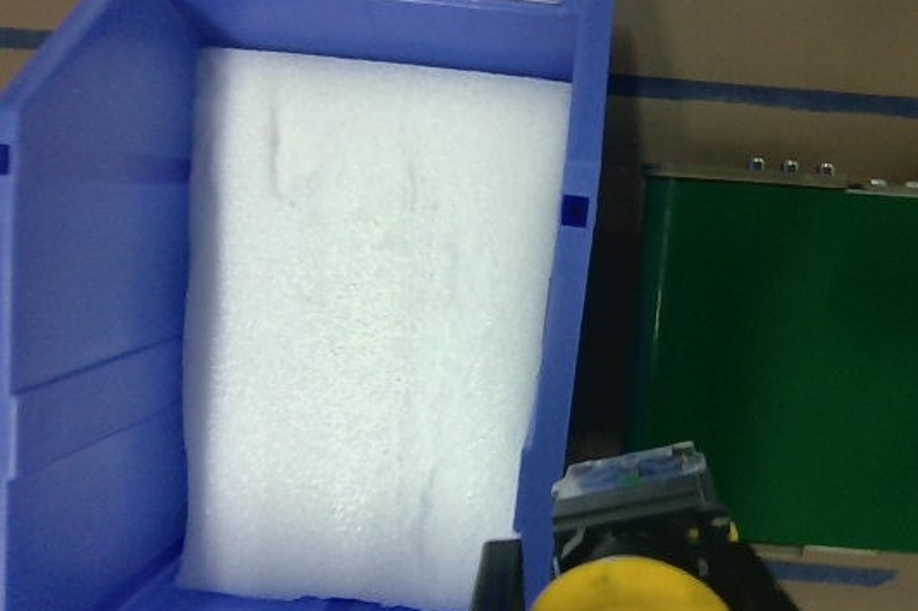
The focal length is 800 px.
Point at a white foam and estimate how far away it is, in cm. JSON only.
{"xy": [376, 198], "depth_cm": 36.4}
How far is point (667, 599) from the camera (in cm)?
13.5
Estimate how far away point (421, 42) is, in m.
0.344
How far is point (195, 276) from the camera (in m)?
0.370
